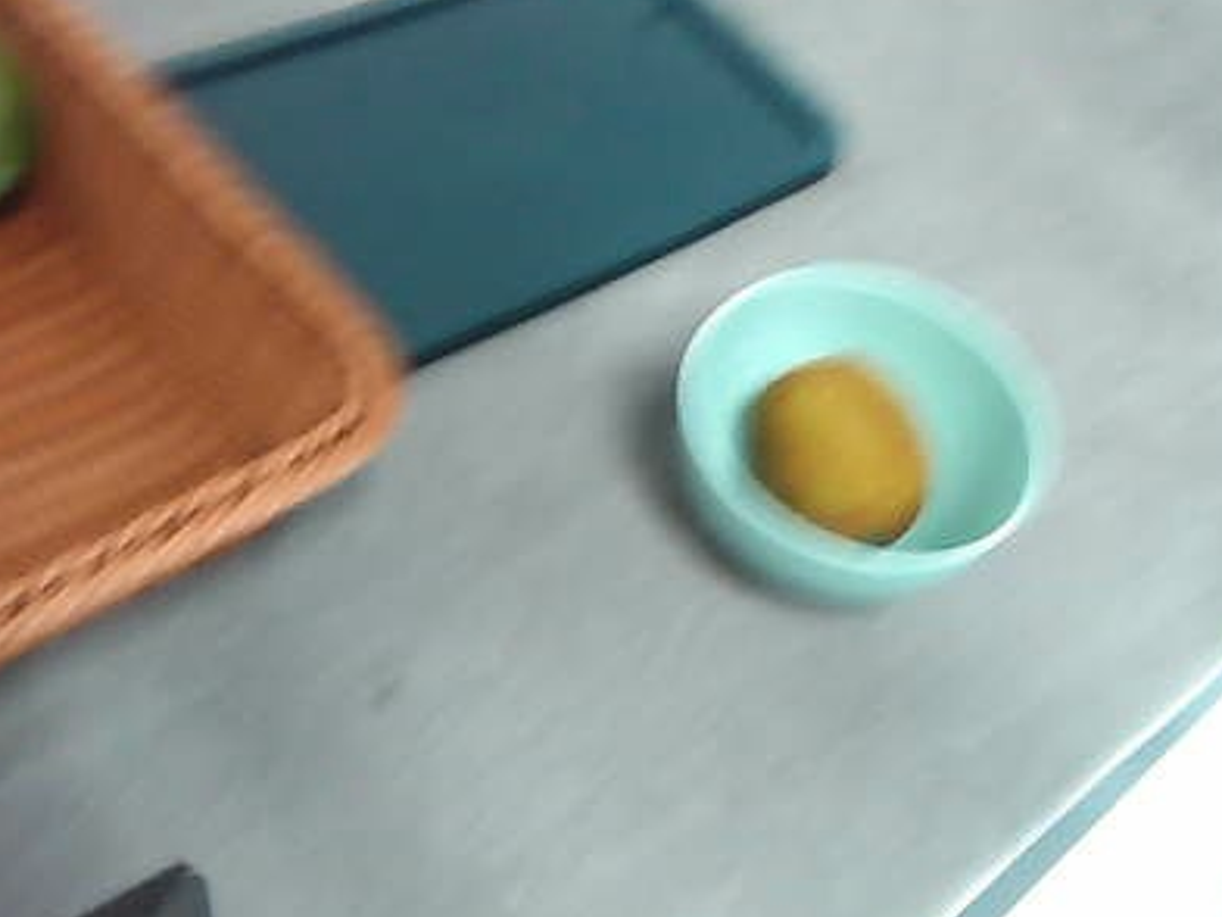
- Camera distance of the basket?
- 0.412 meters
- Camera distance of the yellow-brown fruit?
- 0.453 meters
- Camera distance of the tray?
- 0.558 meters
